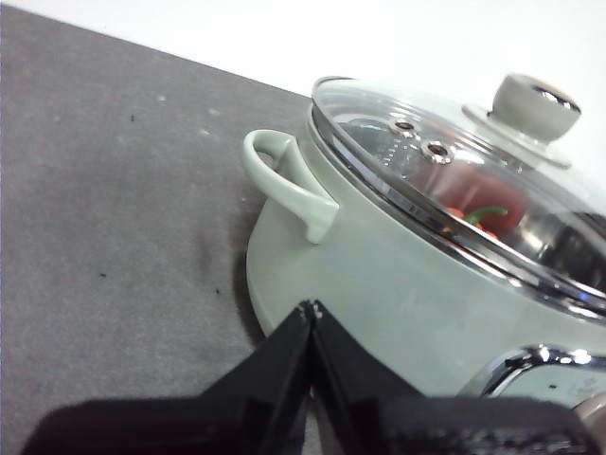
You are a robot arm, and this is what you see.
**How far apart are the fingertips and the knob seen at (x=531, y=106)? No need to be exact. Write numbers in words.**
one hundred eighty-one millimetres

